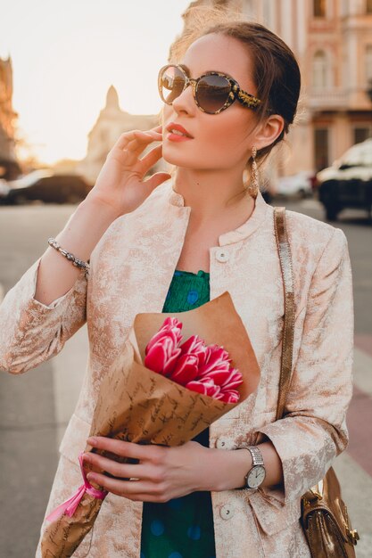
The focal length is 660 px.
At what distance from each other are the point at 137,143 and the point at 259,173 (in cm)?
32

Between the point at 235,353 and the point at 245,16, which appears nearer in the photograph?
the point at 235,353

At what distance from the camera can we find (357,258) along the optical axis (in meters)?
9.77

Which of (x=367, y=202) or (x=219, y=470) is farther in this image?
(x=367, y=202)

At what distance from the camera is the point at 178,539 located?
1.39m

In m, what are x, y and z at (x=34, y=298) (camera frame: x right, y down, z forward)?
(-0.32, 0.04, 1.40)

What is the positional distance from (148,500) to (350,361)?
1.74 ft

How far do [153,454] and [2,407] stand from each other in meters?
3.51

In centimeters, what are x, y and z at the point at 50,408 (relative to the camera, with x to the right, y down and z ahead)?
(-90, 86, 438)

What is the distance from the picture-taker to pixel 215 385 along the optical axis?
1.06 meters

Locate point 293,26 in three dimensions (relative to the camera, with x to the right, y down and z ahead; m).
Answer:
(6.03, -14.24, 37.19)

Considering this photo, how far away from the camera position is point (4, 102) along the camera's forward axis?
216ft

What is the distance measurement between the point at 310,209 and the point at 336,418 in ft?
61.6

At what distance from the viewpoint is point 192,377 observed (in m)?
1.05

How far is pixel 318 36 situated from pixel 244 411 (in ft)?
130

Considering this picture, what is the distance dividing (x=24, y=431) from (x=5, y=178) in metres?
48.3

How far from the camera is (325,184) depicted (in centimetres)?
1433

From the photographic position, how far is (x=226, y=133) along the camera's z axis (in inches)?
58.1

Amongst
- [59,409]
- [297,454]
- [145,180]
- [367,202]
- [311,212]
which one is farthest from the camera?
[311,212]

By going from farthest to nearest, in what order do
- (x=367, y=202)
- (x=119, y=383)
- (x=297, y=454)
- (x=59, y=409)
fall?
(x=367, y=202)
(x=59, y=409)
(x=297, y=454)
(x=119, y=383)

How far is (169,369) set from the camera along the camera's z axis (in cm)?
106

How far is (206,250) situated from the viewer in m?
1.53

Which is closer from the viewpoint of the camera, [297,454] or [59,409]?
[297,454]
